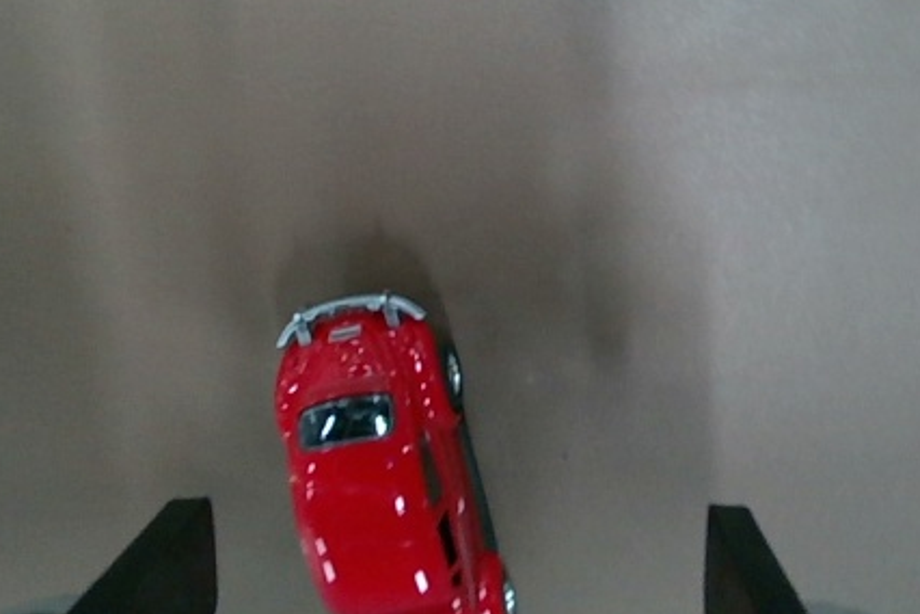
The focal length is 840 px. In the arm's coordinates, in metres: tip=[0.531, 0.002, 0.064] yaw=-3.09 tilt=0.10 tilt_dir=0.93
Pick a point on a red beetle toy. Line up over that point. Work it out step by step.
Red beetle toy: at (389, 511)
Where the gripper would land: (497, 393)
Gap right in the image ≈ -0.022 m
Gap up in the image ≈ -0.014 m
Image right, in the arm's axes = (cos(yaw), sin(yaw)) = (cos(-3.09), sin(-3.09)) = (-0.999, -0.052)
Image up, in the arm's axes = (-sin(yaw), cos(yaw)) = (0.052, -0.999)
Move = gap right · image right + gap up · image up = -0.022 · (-0.999, -0.052) + (-0.014) · (0.052, -0.999) = (0.021, 0.015) m
Goal = tip + move = (0.531, 0.002) + (0.021, 0.015) = (0.552, 0.017) m
Distance to move = √(0.021² + 0.015²) = 0.026 m
Lined up to begin with (within 0.02 m)? 0.026 ≥ 0.02, so no
